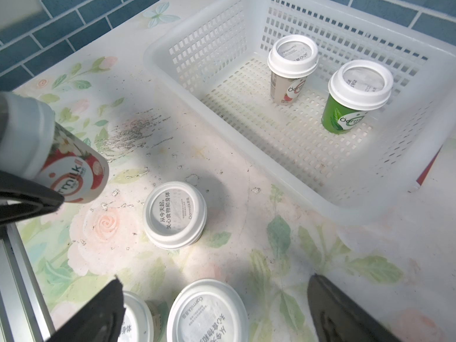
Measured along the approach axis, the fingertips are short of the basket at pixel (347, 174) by 7.6 inches.
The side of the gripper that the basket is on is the right.
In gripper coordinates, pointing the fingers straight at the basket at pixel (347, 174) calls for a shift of 7.6 inches right and 1.7 inches down.
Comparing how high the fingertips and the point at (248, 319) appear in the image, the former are higher.
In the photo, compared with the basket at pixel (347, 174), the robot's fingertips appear lower.
